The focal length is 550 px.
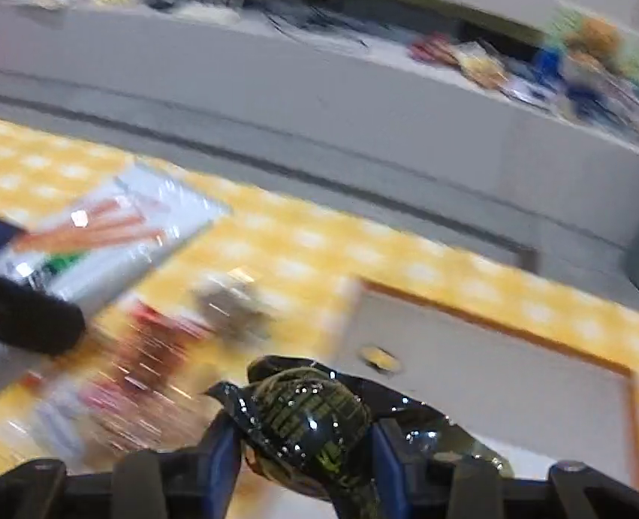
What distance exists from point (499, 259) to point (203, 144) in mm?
900

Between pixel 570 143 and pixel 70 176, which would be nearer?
pixel 70 176

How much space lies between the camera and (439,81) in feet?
4.854

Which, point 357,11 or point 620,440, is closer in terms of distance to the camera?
point 620,440

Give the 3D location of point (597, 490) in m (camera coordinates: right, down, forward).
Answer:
(0.045, 0.036, 0.078)

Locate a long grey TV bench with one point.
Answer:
(317,82)

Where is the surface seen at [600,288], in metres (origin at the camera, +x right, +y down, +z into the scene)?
(0.740, 0.069, 1.361)

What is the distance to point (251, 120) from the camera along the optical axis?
5.706 ft

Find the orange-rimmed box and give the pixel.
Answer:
(637, 372)

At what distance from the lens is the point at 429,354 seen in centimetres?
40.1

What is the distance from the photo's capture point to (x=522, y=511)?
0.084 m

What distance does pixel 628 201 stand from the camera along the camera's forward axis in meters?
1.448

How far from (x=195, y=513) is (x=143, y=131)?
1712mm

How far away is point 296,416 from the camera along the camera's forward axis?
0.435ft

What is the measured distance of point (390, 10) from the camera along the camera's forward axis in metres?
1.710

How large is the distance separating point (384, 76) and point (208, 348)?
1.245m

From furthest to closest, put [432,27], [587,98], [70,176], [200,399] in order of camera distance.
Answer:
[432,27] > [587,98] > [70,176] > [200,399]

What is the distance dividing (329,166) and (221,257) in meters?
1.105

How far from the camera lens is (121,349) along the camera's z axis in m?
0.436
